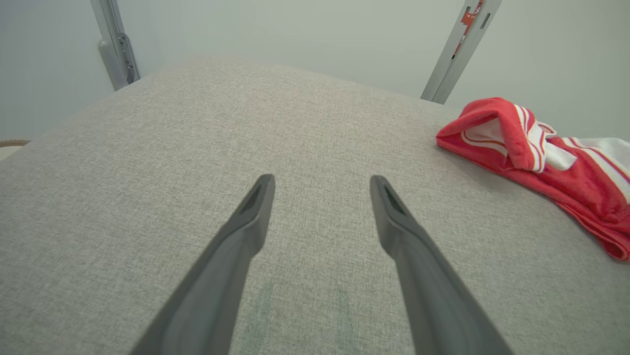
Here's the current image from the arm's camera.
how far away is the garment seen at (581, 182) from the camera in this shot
0.228m, roughly.
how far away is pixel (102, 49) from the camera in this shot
0.640m, roughly.
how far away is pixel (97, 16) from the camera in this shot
0.608m, roughly.
